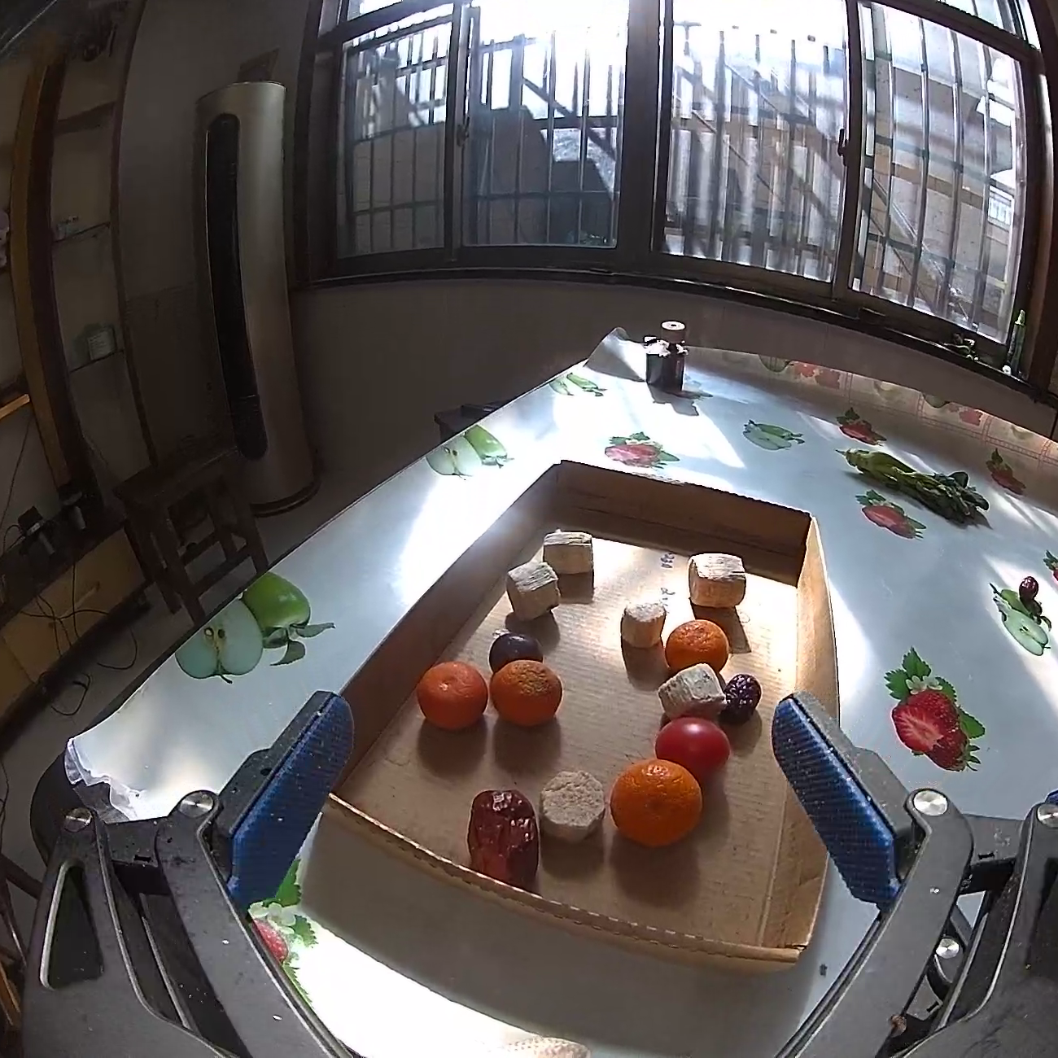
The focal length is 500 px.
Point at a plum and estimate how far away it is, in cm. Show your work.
Position in the image: (515, 649)
Edges: (488, 654), (537, 642)
Size in the image = sqrt((537 - 488)^2 + (654 - 642)^2) = 50 px
Physical size: about 2.5 cm
Depth = focal length * physical size / size in the image = 500 * 2.5 / 50 = 25.0 cm
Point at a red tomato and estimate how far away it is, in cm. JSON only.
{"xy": [692, 747], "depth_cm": 19.2}
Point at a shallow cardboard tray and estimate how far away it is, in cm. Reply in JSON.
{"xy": [819, 619], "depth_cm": 25.7}
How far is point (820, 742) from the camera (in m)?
0.085
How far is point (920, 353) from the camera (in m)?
1.021
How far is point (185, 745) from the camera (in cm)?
18.7
